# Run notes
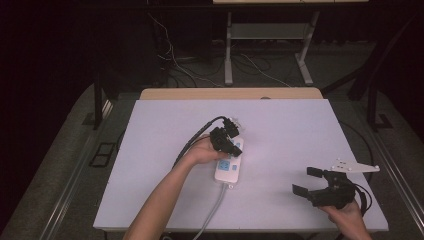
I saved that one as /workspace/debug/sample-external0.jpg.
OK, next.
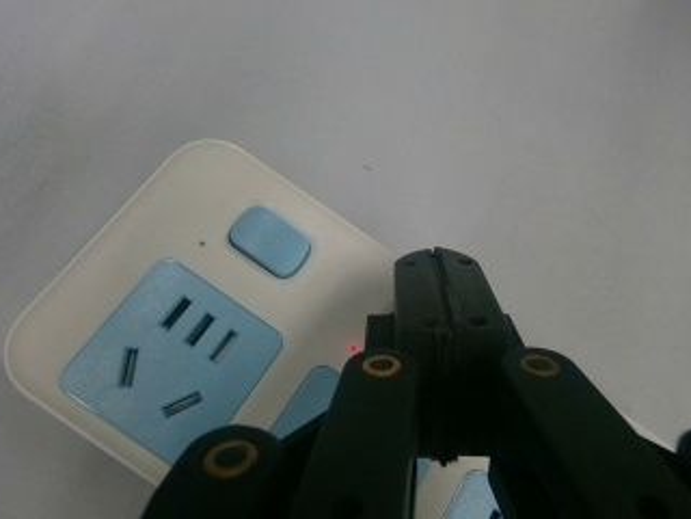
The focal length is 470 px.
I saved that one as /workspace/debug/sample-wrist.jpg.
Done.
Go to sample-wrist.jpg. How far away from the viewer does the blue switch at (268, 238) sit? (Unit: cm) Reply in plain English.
The image puts the blue switch at (268, 238) at a depth of 11.4 cm.

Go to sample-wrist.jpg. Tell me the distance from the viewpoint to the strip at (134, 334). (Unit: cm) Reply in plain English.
The distance between the lens and the strip at (134, 334) is 10.7 cm.

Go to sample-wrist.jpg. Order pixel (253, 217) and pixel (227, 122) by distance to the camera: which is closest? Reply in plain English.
Between pixel (253, 217) and pixel (227, 122), the one more in the foreground is pixel (253, 217).

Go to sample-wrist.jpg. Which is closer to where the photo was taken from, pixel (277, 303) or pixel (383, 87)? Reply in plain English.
When pixel (277, 303) and pixel (383, 87) are compared by distance to the camera, the closer is pixel (277, 303).

